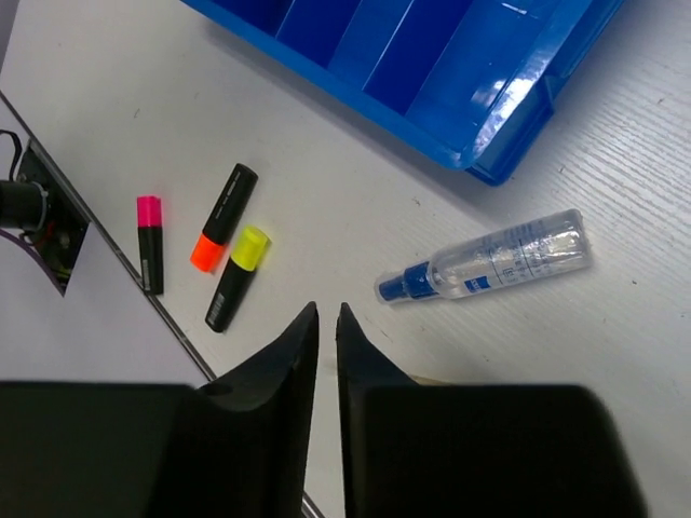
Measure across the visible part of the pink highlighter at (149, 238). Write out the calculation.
True span ≈ 10.2 cm
Edge pixels: (148, 196), (152, 293)
Span in pixels = √((152 - 148)² + (293 - 196)²) = 97 px
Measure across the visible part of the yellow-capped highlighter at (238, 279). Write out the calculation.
True span ≈ 2.5 cm
Edge pixels: (223, 273), (249, 285)
Span in pixels = √((249 - 223)² + (285 - 273)²) = 29 px
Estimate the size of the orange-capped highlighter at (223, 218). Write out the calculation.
True span ≈ 10.7 cm
Edge pixels: (200, 269), (247, 168)
Span in pixels = √((247 - 200)² + (269 - 168)²) = 111 px
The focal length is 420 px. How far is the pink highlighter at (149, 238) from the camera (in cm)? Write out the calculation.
Depth = focal length · true span / span in pixels = 420 · 10.2 / 97 = 44.2 cm
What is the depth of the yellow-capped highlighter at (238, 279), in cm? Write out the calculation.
Depth = focal length · true span / span in pixels = 420 · 2.5 / 29 = 36.2 cm
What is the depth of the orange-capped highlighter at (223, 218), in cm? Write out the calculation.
Depth = focal length · true span / span in pixels = 420 · 10.7 / 111 = 40.5 cm
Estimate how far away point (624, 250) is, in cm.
23.2
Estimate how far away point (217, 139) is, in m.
0.403
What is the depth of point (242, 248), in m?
0.366
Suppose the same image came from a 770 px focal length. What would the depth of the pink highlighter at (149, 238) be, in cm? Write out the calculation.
Depth = focal length · true span / span in pixels = 770 · 10.2 / 97 = 81.0 cm
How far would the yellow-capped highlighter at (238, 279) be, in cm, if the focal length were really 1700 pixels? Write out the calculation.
Depth = focal length · true span / span in pixels = 1700 · 2.5 / 29 = 146.6 cm
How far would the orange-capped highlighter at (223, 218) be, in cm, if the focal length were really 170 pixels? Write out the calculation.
Depth = focal length · true span / span in pixels = 170 · 10.7 / 111 = 16.4 cm
